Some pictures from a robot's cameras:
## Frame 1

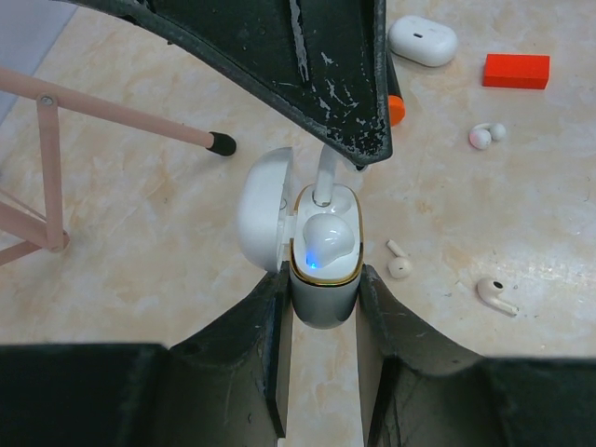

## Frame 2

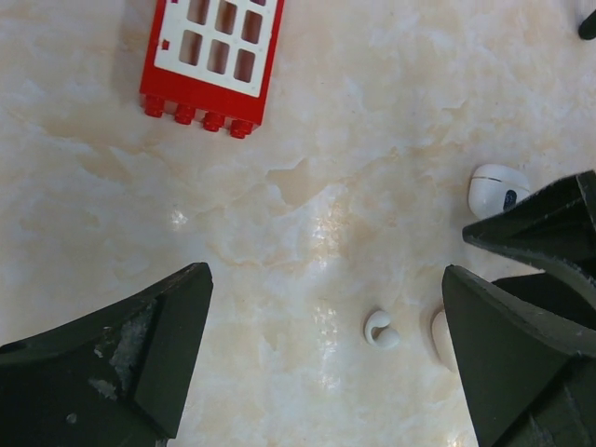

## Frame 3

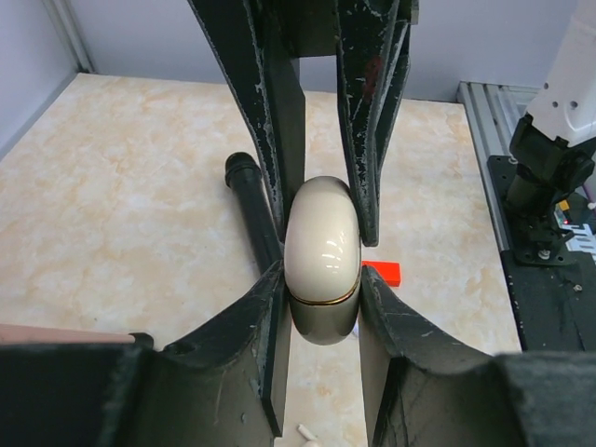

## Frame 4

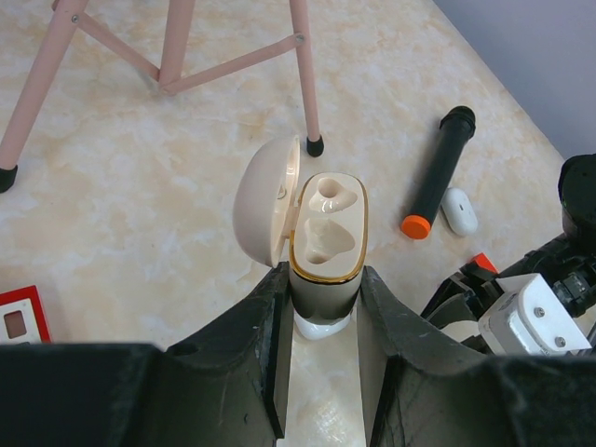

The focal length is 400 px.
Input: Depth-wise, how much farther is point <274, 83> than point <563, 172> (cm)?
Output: 24.8 centimetres
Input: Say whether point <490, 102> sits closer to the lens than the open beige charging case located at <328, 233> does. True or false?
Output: false
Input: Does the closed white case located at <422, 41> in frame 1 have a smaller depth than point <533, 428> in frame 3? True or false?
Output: false
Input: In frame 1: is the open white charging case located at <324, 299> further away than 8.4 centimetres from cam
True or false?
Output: true
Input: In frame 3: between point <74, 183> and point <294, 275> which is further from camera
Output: point <74, 183>
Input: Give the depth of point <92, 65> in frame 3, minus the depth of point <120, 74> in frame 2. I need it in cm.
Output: 58.4 centimetres
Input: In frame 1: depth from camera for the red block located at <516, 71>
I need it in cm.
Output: 32.4 centimetres
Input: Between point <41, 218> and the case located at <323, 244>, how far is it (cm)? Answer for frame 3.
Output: 54.2 centimetres
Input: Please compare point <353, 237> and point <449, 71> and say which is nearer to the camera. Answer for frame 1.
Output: point <353, 237>
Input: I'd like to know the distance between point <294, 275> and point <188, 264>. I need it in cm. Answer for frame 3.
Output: 39.9 centimetres
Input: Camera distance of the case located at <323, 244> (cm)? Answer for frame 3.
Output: 11.6 centimetres
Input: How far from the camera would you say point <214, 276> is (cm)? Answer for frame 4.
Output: 36.6 centimetres
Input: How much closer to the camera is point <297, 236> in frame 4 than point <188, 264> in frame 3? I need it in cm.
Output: 36.9 centimetres
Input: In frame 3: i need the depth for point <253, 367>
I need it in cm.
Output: 7.6 centimetres
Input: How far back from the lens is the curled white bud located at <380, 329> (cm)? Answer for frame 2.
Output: 29.2 centimetres
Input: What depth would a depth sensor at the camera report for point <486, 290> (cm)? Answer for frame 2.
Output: 11.0 centimetres
